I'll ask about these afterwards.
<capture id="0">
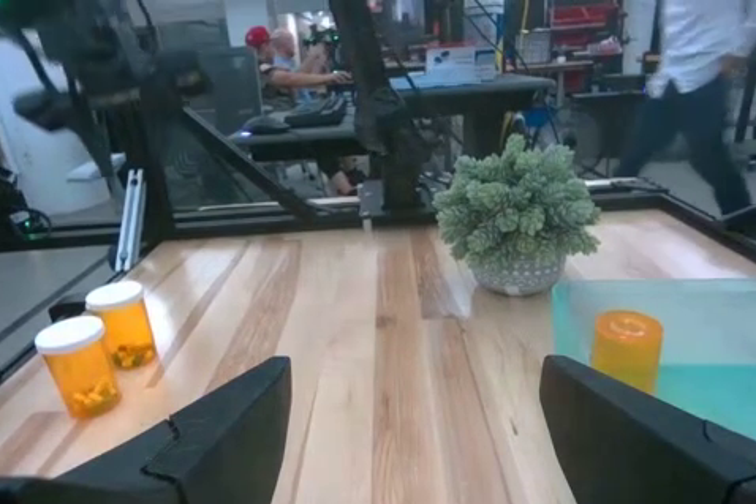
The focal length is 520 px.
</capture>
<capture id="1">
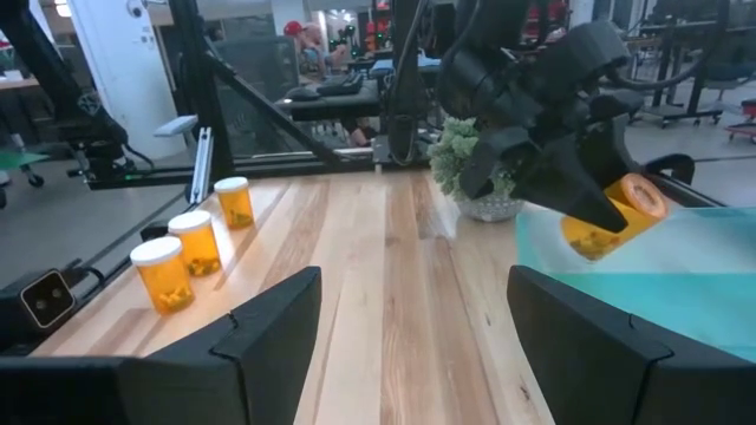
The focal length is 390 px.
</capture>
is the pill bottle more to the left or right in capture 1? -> left
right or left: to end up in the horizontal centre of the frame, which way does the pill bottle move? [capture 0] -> right
